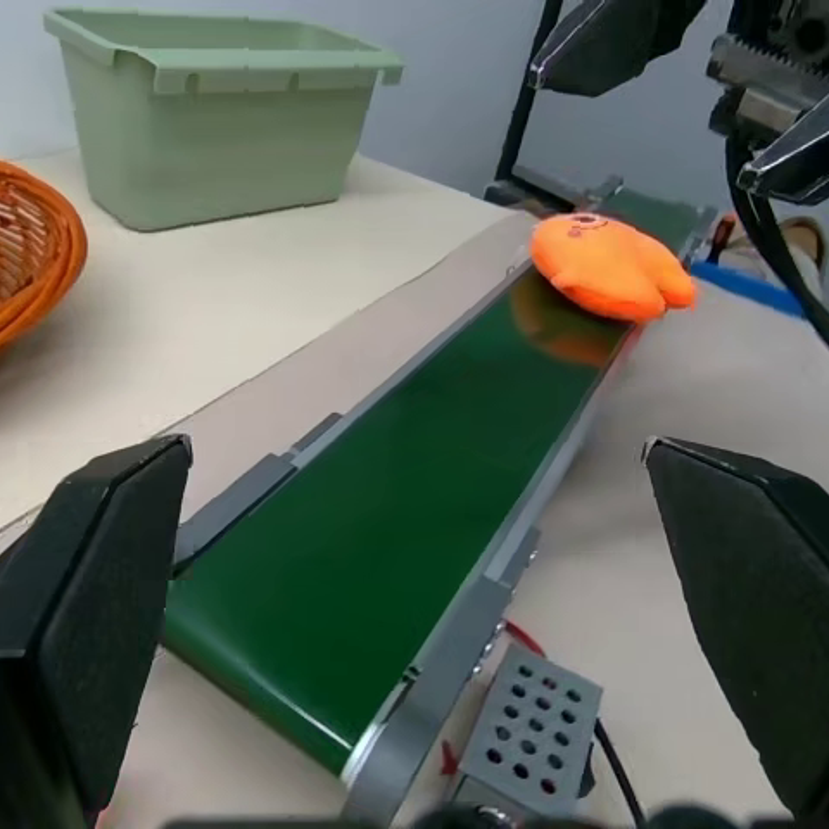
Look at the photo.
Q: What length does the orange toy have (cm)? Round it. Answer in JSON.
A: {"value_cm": 10}
